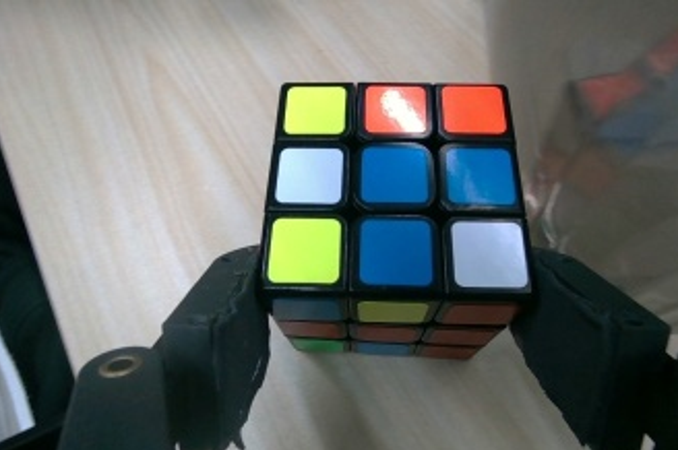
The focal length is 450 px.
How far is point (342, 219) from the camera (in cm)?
8.6
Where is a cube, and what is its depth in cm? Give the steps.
Pixel: (393, 176)
Edges: (265, 220), (524, 220)
Span in pixels = 524 - 265 = 259 px
Real span ≈ 4.9 cm
Depth = focal length · real span / span in pixels = 450 · 4.9 / 259 = 8.5 cm
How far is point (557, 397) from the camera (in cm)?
7.9
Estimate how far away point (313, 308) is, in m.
0.09
